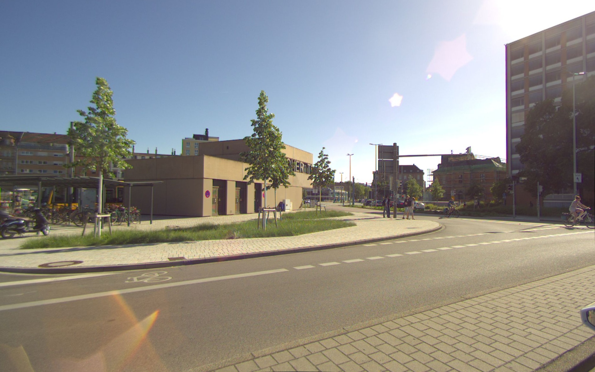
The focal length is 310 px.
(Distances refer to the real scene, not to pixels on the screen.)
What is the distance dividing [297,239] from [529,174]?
44.0 metres

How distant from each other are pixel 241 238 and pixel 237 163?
57.2 feet

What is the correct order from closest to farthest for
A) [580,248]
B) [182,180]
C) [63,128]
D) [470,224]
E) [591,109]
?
[580,248], [63,128], [470,224], [182,180], [591,109]

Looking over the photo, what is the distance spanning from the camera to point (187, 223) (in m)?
18.0

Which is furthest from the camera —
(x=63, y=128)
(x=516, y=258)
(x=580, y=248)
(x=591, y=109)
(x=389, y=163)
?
(x=591, y=109)

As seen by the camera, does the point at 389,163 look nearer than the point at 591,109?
Yes

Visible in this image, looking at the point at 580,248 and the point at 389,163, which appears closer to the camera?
the point at 580,248

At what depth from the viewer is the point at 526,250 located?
815cm

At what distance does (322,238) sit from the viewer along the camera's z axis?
1029 cm

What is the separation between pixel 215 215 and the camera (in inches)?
892

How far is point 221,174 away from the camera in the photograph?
83.1 feet

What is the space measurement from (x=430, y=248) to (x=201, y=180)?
18.4 metres

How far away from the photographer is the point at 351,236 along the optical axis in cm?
1085

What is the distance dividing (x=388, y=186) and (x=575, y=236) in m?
15.6

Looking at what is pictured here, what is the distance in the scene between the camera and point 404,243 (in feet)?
31.6

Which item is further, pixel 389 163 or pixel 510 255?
pixel 389 163

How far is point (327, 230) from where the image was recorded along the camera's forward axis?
13128 mm

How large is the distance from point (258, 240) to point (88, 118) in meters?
7.55

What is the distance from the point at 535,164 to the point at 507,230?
36.5 m

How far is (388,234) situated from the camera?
1162 cm

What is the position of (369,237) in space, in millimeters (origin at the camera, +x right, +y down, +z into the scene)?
(2452, 1673, 10764)

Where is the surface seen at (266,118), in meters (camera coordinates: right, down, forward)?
(-1.50, -2.97, 13.63)

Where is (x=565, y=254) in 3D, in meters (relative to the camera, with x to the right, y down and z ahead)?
(6.72, 1.60, 7.73)
